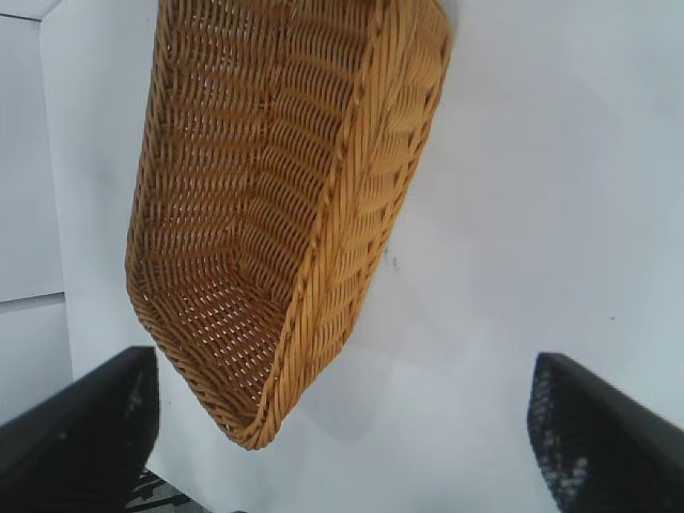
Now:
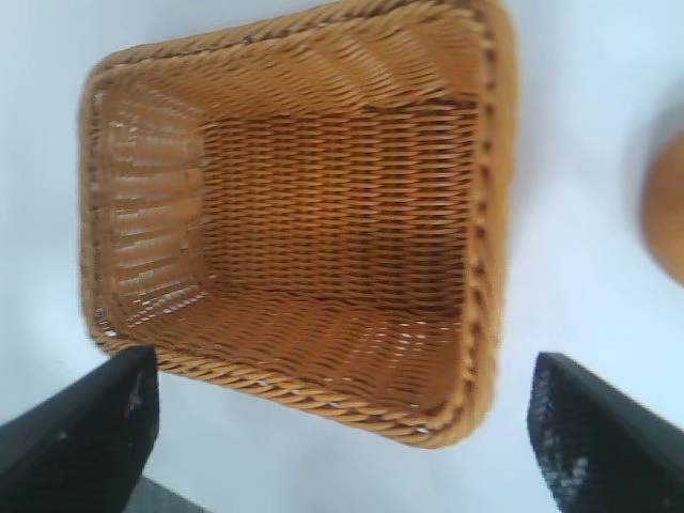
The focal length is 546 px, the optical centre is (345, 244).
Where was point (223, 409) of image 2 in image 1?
[313, 449]
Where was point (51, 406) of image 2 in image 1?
on the gripper
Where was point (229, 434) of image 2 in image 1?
[321, 476]
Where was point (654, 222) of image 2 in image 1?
out of view
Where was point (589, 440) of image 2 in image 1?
on the gripper
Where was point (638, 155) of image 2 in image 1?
out of view
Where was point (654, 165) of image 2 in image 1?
out of view
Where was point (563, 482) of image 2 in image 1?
on the gripper
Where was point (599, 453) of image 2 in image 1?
on the gripper
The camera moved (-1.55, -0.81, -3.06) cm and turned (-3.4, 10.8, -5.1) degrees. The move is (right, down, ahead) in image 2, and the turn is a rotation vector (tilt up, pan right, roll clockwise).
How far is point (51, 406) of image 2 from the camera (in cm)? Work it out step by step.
Same point in image 1: it moves with the camera, so can't triangulate
Depth by eye ≈ 9.0 cm
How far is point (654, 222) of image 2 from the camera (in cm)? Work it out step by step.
Same point in image 1: out of view, so can't triangulate
Depth by eye ≈ 23.3 cm
